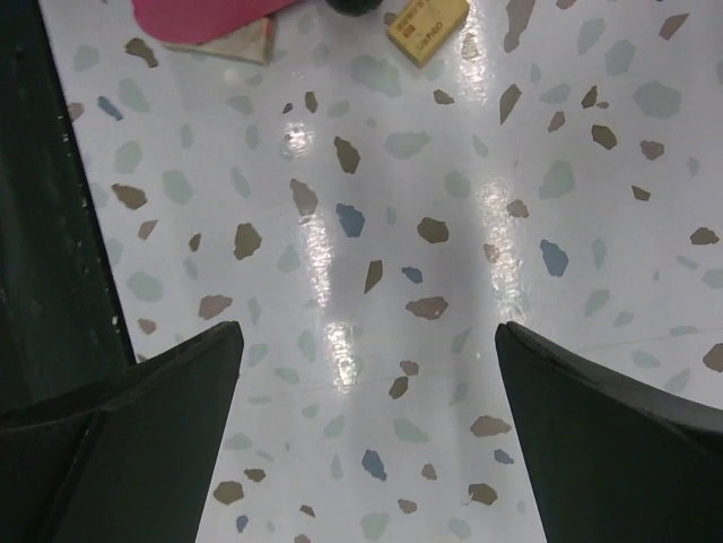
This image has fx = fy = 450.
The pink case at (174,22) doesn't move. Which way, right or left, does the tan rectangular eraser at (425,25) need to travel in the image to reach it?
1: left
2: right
1

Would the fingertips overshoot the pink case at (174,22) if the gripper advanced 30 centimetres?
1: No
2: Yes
2

